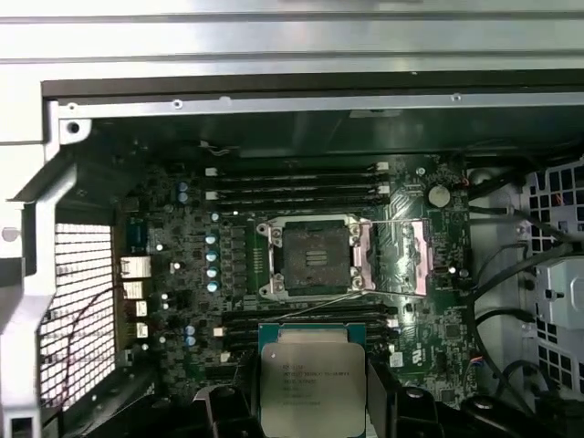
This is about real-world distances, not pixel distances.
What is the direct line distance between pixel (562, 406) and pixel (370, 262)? 17.9 cm
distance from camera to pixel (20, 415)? 16.6 cm
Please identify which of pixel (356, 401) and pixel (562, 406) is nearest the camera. pixel (356, 401)
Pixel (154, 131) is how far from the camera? 23.4 cm
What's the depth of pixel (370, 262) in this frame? 32.3 cm
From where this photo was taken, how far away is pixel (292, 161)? 32.5 cm
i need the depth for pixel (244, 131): 25.2 cm
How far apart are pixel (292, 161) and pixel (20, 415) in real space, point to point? 24.9 cm
